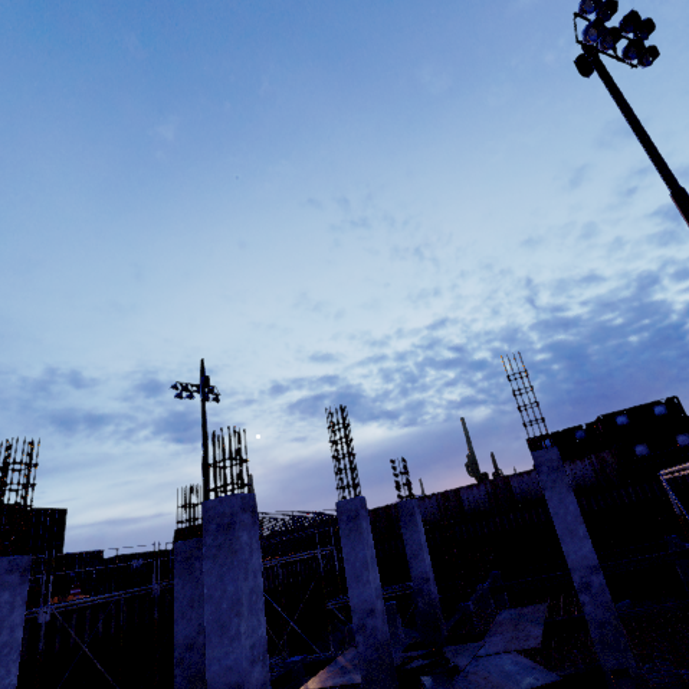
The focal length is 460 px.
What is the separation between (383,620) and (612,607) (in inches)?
196

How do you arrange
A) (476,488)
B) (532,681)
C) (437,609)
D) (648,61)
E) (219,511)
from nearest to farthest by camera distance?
(219,511) < (532,681) < (648,61) < (437,609) < (476,488)

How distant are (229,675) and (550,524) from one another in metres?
30.0

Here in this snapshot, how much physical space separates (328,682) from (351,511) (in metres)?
4.74

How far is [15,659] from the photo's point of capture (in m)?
9.00

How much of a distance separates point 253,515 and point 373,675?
5599mm

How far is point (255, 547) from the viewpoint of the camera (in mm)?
7656

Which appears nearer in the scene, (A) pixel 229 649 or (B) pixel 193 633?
(A) pixel 229 649

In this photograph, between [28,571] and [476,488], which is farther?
[476,488]

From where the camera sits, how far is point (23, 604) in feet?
30.7

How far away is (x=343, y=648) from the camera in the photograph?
28.6 metres

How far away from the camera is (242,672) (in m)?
6.67

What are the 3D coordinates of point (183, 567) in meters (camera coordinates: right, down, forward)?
(-4.25, 6.00, 13.33)

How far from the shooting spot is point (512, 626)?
13.9 meters

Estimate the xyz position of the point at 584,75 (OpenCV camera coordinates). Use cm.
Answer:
(716, -796, 1256)

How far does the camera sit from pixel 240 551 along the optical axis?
7.32m

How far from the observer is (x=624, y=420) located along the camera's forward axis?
3500cm

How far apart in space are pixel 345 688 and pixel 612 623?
70.4ft

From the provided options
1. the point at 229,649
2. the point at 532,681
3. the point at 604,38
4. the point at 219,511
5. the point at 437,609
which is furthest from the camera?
the point at 437,609

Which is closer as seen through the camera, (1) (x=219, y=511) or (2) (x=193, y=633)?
(1) (x=219, y=511)

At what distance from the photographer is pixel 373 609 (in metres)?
10.9

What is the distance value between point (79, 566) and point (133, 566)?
8058 millimetres

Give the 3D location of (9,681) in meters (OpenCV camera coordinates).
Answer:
(-5.65, 5.73, 8.84)
